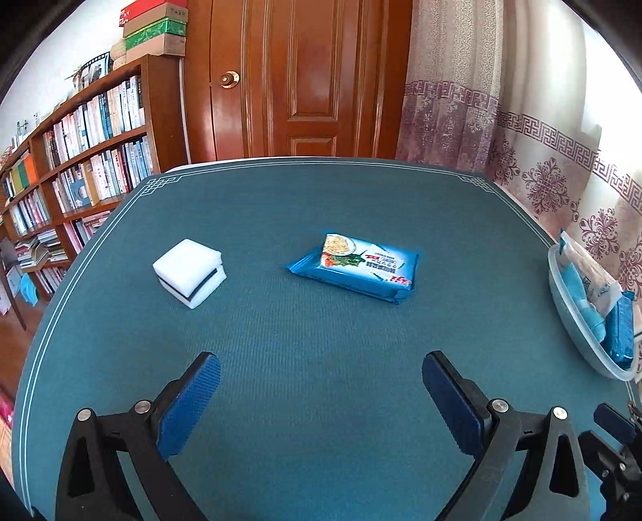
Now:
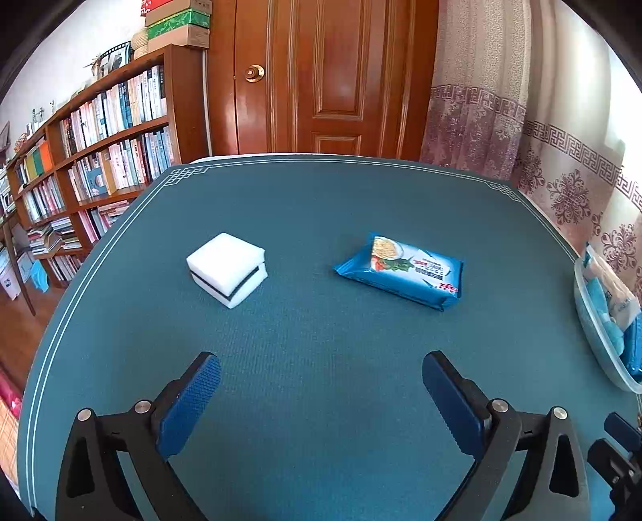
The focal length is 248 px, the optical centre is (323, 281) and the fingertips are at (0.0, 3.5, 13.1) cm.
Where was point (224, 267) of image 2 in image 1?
[184, 271]
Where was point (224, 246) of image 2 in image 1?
[185, 251]
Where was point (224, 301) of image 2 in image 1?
[186, 302]
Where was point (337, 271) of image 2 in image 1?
[290, 270]
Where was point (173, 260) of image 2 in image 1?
[144, 266]
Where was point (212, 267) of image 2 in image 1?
[174, 271]
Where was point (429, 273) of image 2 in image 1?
[381, 266]
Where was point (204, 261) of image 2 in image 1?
[167, 266]
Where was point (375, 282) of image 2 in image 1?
[327, 278]
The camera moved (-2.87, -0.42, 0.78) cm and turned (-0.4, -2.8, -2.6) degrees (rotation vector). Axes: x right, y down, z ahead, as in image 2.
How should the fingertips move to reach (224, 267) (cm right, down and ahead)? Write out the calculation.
In image 1: (184, 271)
Lens distortion: too large to triangulate
Depth by eye ~ 17.3 cm
Right of the camera ~ -7.3 cm
Down from the camera ~ -1.0 cm
From the fingertips = (right, down, depth) - fingertips = (-7.3, -1.0, 17.3) - (0.0, 3.5, 13.1) = (-7.3, -4.5, 4.2) cm
Between the fingers? no
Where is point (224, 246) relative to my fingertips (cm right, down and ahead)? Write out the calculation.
In image 1: (185, 251)
Lens distortion: too large to triangulate
Depth by eye ~ 18.8 cm
Right of the camera ~ -8.0 cm
Down from the camera ~ -2.9 cm
From the fingertips = (right, down, depth) - fingertips = (-8.0, -2.9, 18.8) - (0.0, 3.5, 13.1) = (-8.0, -6.4, 5.7) cm
Between the fingers? no
